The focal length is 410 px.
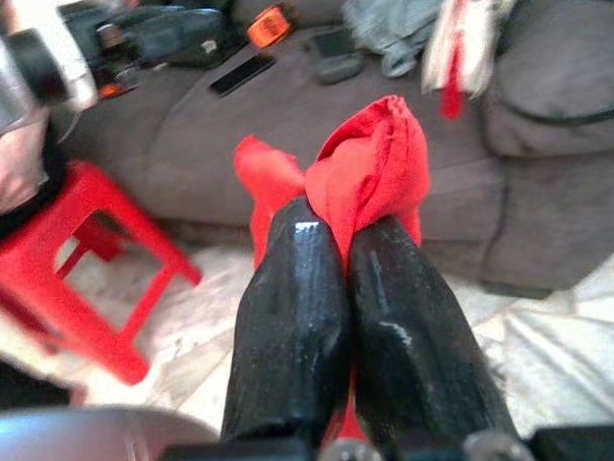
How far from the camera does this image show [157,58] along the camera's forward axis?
254 mm

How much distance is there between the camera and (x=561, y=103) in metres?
0.478

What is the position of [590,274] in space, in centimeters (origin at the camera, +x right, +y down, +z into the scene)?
(50.3, 7.7, 73.1)

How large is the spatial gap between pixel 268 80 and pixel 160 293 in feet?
1.703

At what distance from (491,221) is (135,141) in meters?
0.699

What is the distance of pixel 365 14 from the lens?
2.456 feet

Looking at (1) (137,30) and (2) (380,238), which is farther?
(1) (137,30)

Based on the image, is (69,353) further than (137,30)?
Yes

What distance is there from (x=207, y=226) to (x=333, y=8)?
0.537 meters

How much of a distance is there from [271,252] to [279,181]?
1.29 inches

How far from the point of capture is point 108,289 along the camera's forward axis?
3.622ft

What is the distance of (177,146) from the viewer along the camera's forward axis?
2.650 ft

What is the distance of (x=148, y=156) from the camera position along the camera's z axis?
32.72 inches

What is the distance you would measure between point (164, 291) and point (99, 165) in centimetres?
34.4

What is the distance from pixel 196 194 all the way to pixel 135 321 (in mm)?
315

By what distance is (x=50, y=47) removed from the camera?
23.4cm

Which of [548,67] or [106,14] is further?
[548,67]

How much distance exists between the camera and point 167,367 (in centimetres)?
90.1

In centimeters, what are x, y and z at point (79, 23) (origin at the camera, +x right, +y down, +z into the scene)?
(-13.3, -12.0, 23.9)

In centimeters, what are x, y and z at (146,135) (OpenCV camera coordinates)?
(-32.9, -19.5, 84.6)

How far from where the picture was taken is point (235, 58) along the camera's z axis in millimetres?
891

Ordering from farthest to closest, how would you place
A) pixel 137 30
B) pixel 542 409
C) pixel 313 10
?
pixel 313 10 > pixel 542 409 > pixel 137 30

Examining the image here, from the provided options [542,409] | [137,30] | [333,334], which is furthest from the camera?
[542,409]
